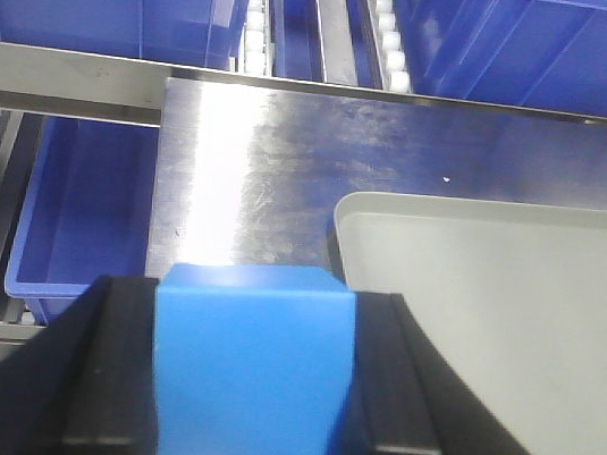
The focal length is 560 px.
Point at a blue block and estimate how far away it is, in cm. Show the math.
Pixel: (254, 340)
Endpoints: (155, 376), (349, 378)
Span in the image = sqrt((349 - 155)**2 + (378 - 376)**2) = 194 px
Actual span ~ 3.3 cm
Depth = focal length * actual span / span in the image = 560 * 3.3 / 194 = 9.5 cm
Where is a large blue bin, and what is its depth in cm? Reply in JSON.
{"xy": [171, 9], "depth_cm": 50.8}
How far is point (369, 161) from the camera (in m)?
0.51
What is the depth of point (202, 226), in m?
0.42
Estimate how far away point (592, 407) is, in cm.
35.6
